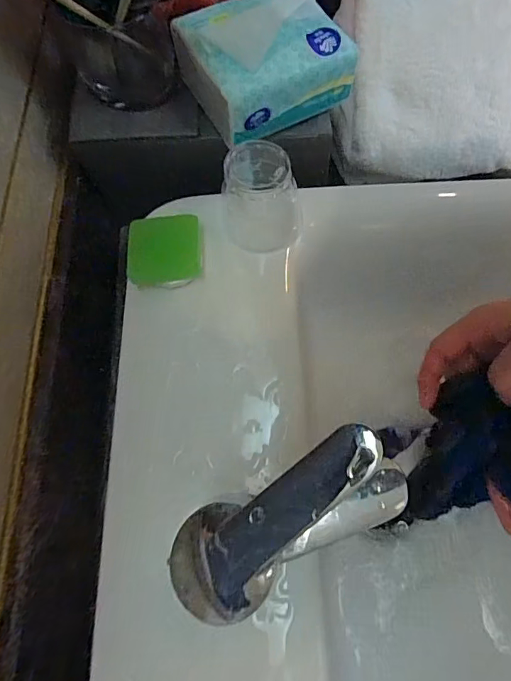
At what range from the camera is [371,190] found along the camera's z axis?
383 mm

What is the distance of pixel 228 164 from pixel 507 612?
43.2 centimetres

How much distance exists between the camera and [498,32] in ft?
1.31

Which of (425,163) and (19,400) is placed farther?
(425,163)

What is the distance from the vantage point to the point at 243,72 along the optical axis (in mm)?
298

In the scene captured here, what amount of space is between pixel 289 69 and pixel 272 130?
5.6cm

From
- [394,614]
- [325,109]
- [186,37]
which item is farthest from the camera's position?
[394,614]

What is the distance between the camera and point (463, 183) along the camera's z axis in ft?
1.24

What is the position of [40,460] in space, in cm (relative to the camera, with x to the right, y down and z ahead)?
(-13.8, 7.3, 34.7)

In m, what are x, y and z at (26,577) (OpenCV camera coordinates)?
(-0.132, 0.136, 0.328)

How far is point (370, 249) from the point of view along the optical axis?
1.346 ft

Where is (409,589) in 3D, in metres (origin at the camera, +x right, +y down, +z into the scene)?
(0.140, 0.208, 0.404)

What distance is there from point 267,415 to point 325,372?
0.12 meters

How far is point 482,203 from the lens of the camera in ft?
1.26

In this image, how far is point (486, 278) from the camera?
0.41m

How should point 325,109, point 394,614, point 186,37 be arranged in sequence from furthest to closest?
point 394,614, point 325,109, point 186,37

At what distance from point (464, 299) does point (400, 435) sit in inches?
5.91

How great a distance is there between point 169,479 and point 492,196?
1.226 ft

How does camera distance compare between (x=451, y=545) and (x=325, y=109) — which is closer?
(x=325, y=109)

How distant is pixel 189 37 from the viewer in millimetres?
312

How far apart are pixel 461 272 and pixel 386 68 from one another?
0.726 feet

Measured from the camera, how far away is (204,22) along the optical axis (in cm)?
30.9
